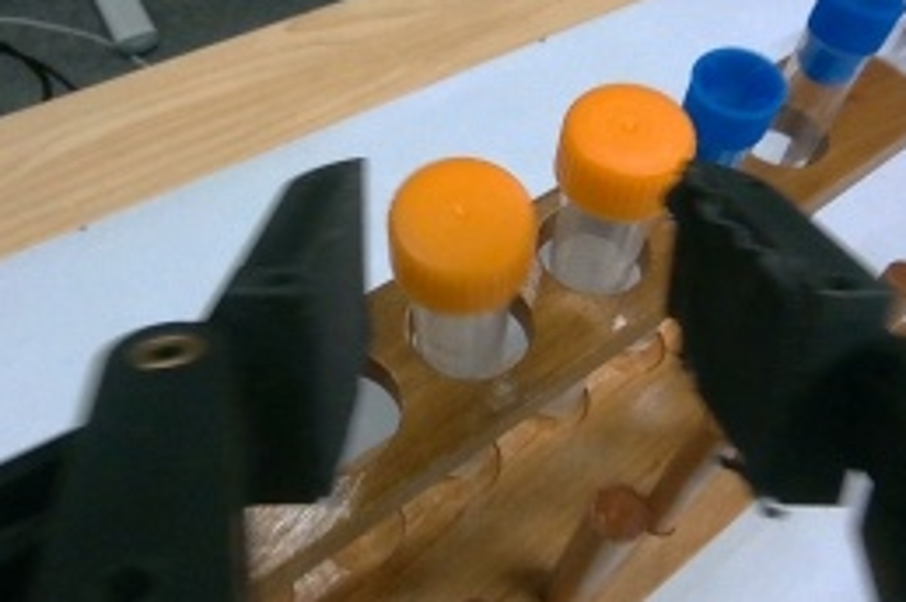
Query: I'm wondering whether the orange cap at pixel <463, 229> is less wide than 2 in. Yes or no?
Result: yes
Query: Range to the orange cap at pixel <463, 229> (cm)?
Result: about 10.5 cm
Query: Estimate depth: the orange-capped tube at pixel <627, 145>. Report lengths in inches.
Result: about 4.6 in
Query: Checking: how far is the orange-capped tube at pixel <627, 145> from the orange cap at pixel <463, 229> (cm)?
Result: about 3.0 cm
